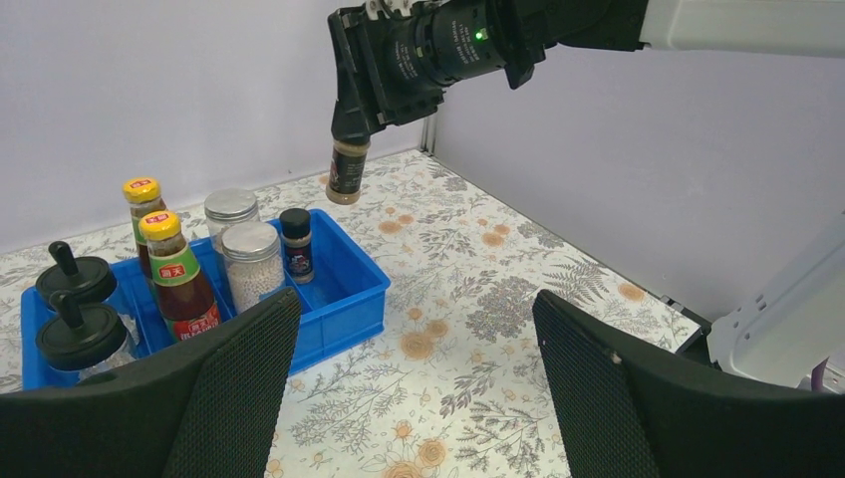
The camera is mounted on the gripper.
How much more forward travel do the fingers need to be level with the tiny dark black-capped bottle at pixel <294, 219>?
(A) 193 mm
(B) 79 mm
(C) 302 mm
(D) 123 mm
Answer: C
Along the tool's pointing axis, how far past the tip is the black cap at pixel <80, 338>?
(A) 95 mm
(B) 192 mm
Answer: A
Quick sanity check: is the silver-lidded jar at pixel <230, 203> closer than 300 mm to the end effector tips?
(A) Yes
(B) No
Answer: B
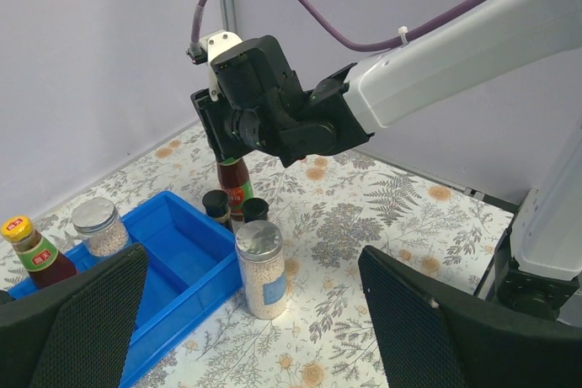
How much more forward travel do the fingers need to be level with the yellow cap?
(A) 162 mm
(B) 344 mm
(C) 111 mm
(D) 236 mm
Answer: A
Along the tool's pointing axis, how far past the tip is the tiny black-capped bottle at pixel <216, 197>?
(A) 657 mm
(B) 194 mm
(C) 437 mm
(D) 291 mm
Answer: D
Quick sanity check: is the jar at pixel <258, 239> closer than 100 mm to the end effector tips?
(A) Yes
(B) No
Answer: B
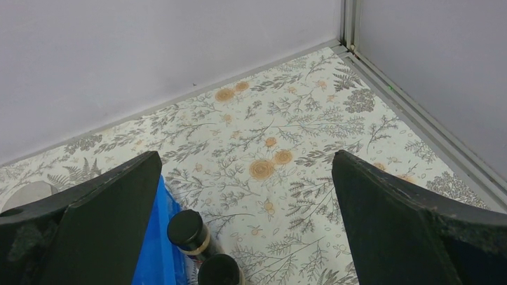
How much more forward travel do the fingers need to be level with the tiny black-capped bottle at pixel <188, 232>?
(A) 49 mm
(B) 71 mm
(C) 34 mm
(D) 23 mm
Answer: C
Along the tool's pointing axis, how far past the tip is the blue tray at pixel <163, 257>? Use mm.
Answer: 16 mm
